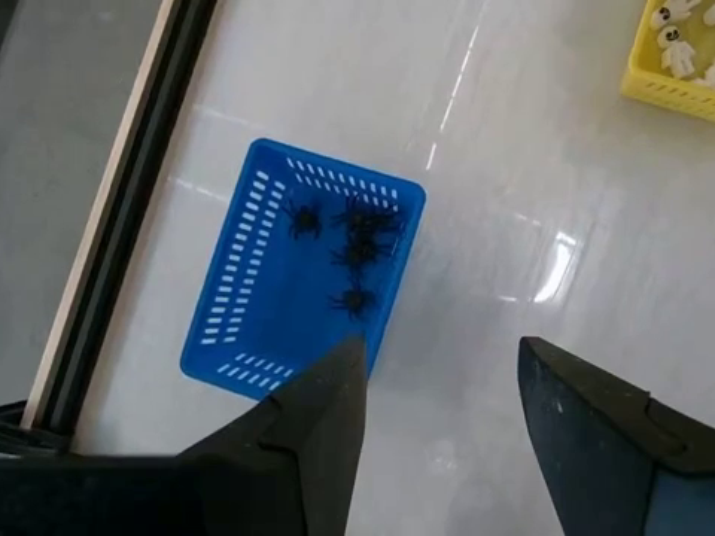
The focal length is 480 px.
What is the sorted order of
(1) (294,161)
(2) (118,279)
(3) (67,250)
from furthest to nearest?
1. (3) (67,250)
2. (2) (118,279)
3. (1) (294,161)

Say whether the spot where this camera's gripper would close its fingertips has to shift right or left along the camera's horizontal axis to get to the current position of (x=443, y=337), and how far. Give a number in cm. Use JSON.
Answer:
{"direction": "right", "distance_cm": 4.1}

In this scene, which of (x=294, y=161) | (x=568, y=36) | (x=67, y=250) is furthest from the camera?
(x=67, y=250)

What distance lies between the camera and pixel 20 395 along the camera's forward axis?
4.266 ft

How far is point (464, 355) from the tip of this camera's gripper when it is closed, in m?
0.23

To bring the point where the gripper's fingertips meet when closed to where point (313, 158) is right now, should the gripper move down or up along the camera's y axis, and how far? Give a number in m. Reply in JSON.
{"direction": "up", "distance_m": 0.087}

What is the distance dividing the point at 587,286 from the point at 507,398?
0.10 m

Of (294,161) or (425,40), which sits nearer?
(294,161)

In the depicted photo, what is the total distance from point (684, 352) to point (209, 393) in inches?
13.21

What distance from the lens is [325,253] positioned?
346 mm

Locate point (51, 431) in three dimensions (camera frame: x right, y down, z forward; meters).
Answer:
(-0.217, 0.117, 0.361)

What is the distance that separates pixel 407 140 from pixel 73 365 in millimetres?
290

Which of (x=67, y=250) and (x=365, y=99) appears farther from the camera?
(x=67, y=250)

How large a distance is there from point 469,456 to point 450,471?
0.02m

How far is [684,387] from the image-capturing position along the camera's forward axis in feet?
1.00

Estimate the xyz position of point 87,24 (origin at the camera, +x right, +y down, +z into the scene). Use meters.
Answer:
(-0.707, -0.641, 1.334)

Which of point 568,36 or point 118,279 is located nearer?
point 568,36

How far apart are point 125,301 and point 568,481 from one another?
362 mm

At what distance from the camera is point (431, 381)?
0.34 m

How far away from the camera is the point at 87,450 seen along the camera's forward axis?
0.37m

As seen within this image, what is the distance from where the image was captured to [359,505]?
13.34 inches

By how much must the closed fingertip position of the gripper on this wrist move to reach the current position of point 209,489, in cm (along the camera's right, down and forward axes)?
(-3.1, -0.3, -7.1)

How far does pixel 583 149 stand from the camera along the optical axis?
325 millimetres

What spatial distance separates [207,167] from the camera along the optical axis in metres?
0.37

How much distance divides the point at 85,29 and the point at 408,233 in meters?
1.42

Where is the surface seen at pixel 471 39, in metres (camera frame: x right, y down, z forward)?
(0.082, -0.165, 0.342)

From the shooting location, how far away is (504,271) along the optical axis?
1.084 ft
